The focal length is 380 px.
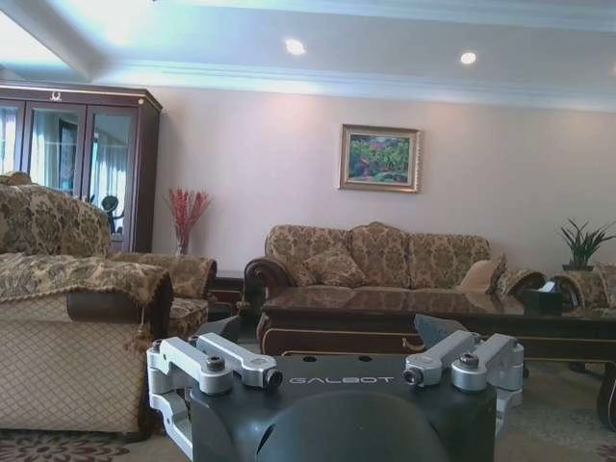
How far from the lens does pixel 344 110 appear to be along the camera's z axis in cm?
372.4

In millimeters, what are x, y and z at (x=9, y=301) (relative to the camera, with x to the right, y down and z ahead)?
(-977, 213, 1221)

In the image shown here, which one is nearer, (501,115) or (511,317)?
(511,317)

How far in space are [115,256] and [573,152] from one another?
4218 millimetres

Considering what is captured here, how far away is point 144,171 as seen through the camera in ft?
10.97

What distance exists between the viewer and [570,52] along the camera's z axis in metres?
3.15

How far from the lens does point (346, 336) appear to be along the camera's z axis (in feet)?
5.30

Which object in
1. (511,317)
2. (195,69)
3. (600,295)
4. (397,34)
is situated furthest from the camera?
(195,69)

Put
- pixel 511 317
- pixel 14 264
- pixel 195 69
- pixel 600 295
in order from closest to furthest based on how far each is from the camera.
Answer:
pixel 14 264
pixel 511 317
pixel 600 295
pixel 195 69

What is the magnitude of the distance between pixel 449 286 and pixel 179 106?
3.03 m

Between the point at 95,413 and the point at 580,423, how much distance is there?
2060 millimetres

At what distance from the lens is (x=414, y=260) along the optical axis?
3383mm

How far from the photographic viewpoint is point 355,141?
12.160ft

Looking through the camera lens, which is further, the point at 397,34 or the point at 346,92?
the point at 346,92

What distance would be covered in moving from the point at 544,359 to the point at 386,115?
272.8 cm

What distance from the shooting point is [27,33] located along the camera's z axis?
282.2cm

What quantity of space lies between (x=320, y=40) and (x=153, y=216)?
7.147 feet

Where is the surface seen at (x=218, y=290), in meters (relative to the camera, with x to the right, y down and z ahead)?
(-0.676, 0.400, 2.806)

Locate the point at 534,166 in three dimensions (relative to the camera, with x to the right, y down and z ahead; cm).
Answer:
(225.8, -69.4, 376.5)

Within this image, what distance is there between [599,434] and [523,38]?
2.80 meters

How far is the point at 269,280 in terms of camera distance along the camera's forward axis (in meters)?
2.74

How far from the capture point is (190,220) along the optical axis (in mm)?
3493

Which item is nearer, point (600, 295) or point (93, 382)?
point (93, 382)
